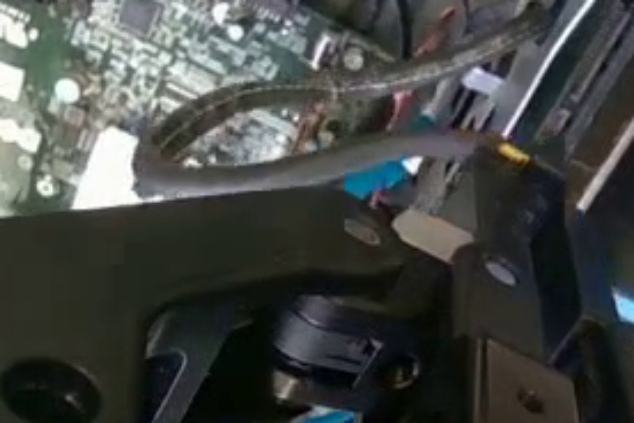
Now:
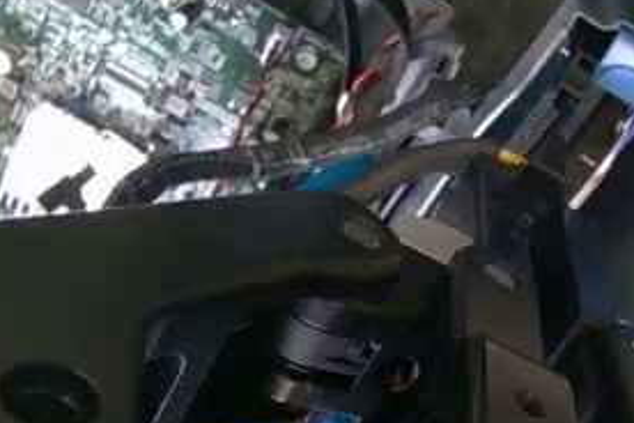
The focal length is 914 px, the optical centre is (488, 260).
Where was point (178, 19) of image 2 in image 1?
[234, 31]
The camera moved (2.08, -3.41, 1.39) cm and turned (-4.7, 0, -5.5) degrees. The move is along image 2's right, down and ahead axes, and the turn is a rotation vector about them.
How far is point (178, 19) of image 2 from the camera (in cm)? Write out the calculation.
In image 1: (234, 31)
Lens distortion: small
With the camera's turn undone = (234, 31) rotated by (4.7, 0, 5.5) degrees = (255, -75)
Disparity in y = -75 - 19 = -94 px
Pixels from centre = -75 - 260 = -335 px
Depth = (focal length * move down - pixels from centre * move ahead) / disparity = (914 * (-3.41) - (-335) * 1.39) / (-94) = (-3116.74 - (-465.65)) / (-94) = -2651.09 / (-94) = 28.2 cm
